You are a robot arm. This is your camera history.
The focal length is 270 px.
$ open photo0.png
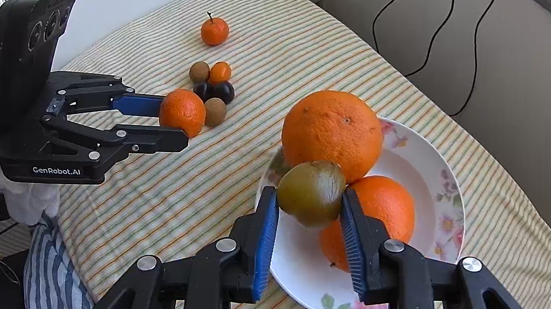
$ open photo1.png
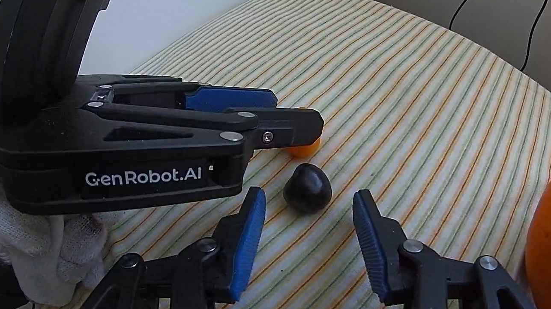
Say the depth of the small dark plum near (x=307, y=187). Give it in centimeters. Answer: 13.0
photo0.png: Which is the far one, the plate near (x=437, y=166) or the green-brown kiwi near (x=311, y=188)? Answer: plate
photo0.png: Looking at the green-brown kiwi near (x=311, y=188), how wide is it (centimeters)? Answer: 2.8
